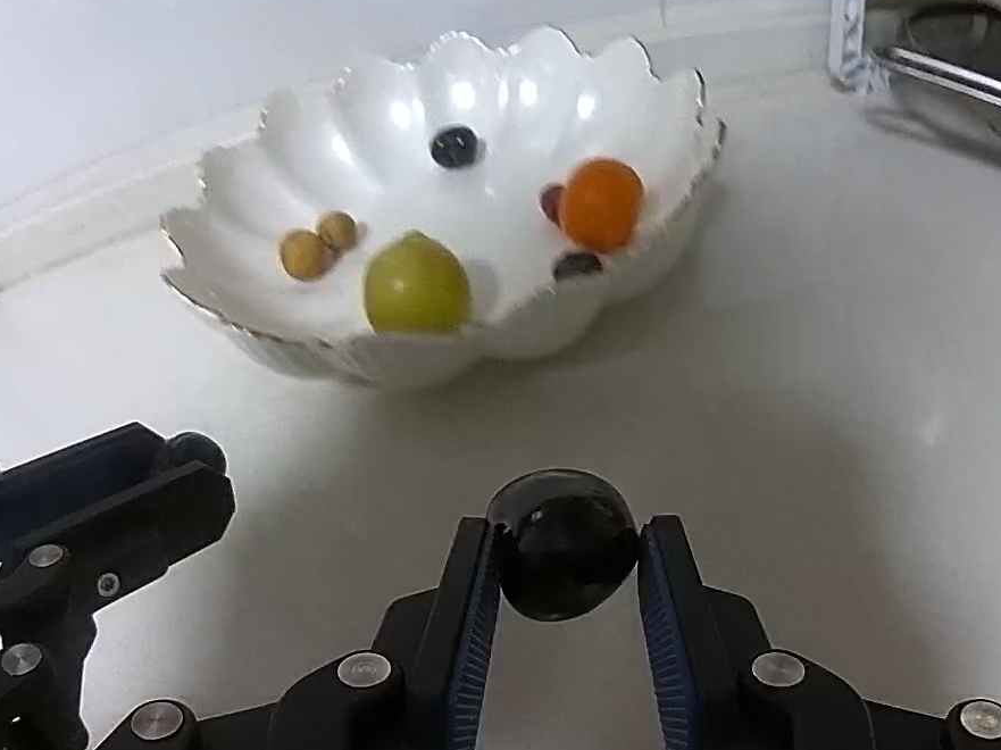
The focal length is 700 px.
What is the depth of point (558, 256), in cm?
35.0
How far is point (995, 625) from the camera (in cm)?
19.7
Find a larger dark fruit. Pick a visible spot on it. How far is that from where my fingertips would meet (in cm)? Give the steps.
Where the fingertips would meet: at (575, 540), depth ≈ 12.9 cm
Larger dark fruit: at (567, 549), depth ≈ 11.8 cm
Forward = object depth − fingertip depth = 11.8 − 12.9 = -1.1 cm
Right of the fingertips ≈ -0.1 cm
Down from the fingertips ≈ -0.2 cm
Distance = √(forward² + right² + down²) = √((-1.1)² + (-0.1)² + (-0.2)²) = 1.1 cm
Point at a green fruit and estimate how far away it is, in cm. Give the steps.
Position in the image: (416, 288)
Edges: (364, 282), (468, 282)
Apparent size = 468 − 364 = 104 px
True size ≈ 4.6 cm
Distance = focal length × true size ÷ apparent size = 700 × 4.6 ÷ 104 = 31.0 cm
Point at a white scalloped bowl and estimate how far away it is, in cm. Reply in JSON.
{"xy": [345, 143], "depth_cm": 42.2}
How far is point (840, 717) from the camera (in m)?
0.069
